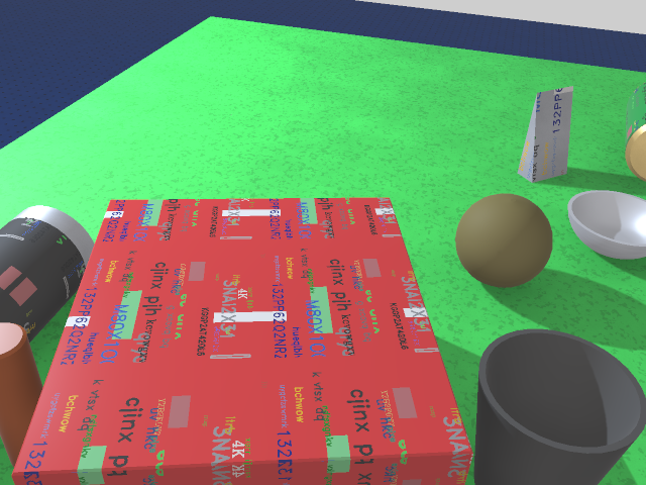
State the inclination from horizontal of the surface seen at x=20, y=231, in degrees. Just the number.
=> 3
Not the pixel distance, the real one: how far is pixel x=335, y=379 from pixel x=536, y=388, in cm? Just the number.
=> 12.4
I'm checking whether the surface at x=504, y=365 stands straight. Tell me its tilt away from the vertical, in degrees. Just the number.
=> 9
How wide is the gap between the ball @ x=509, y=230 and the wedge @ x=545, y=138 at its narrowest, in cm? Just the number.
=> 13.0
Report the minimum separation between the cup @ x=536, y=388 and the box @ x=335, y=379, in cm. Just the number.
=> 1.9
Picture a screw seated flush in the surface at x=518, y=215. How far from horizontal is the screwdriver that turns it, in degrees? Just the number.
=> 65
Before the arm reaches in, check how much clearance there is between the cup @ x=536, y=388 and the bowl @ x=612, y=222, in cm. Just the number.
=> 18.4
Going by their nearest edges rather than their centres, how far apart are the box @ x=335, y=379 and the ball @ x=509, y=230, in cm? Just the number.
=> 6.5
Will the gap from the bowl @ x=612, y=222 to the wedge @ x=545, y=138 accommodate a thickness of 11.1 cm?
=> no
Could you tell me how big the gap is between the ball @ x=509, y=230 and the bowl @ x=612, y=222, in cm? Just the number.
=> 4.3
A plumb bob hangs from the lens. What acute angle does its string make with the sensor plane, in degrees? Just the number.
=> 35
